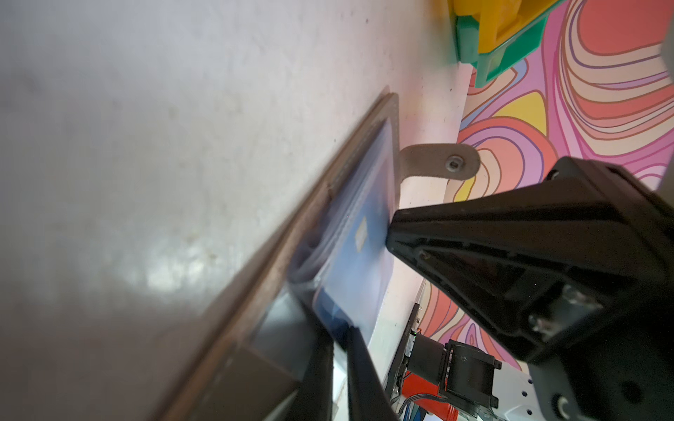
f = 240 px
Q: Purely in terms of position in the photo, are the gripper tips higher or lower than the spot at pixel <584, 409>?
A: Higher.
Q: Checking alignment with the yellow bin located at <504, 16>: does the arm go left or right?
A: Right.
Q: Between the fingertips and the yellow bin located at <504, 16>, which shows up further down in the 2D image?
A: The fingertips.
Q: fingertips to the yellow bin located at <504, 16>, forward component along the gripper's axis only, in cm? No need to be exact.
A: 14 cm.
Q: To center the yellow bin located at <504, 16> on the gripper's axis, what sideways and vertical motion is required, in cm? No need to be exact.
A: Right: 12 cm; up: 13 cm.
